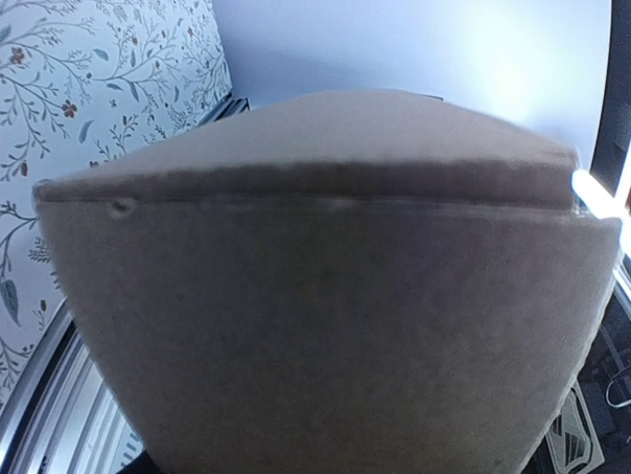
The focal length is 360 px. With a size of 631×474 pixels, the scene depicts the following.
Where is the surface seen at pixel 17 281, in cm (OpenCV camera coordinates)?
(-21.3, 3.3, 19.2)

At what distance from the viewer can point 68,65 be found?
243 millimetres

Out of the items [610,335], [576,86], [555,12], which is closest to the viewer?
[555,12]

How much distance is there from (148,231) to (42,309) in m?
0.26

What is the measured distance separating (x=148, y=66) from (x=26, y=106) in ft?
0.70

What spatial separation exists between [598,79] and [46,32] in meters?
1.07

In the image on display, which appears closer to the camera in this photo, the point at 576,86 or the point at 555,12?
the point at 555,12

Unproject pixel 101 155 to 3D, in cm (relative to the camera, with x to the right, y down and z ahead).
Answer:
(-20.8, -7.8, 29.8)

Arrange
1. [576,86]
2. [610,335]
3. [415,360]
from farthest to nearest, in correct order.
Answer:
[610,335], [576,86], [415,360]

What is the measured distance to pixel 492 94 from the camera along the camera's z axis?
71.4 centimetres

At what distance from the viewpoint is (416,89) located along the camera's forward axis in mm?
726

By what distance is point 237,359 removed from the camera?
1.92 inches

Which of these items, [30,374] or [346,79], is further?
[346,79]

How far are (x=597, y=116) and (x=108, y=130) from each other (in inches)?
41.76

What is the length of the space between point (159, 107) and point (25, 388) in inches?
14.03

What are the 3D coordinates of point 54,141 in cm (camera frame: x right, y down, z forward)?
(-21.8, -7.8, 23.5)

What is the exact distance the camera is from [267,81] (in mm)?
729

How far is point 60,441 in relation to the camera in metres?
0.20

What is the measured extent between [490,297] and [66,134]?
0.33 m

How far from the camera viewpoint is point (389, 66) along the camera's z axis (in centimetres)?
69.7

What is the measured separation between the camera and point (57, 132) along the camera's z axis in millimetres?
238

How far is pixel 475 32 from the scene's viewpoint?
63.1 centimetres

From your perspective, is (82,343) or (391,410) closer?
(391,410)
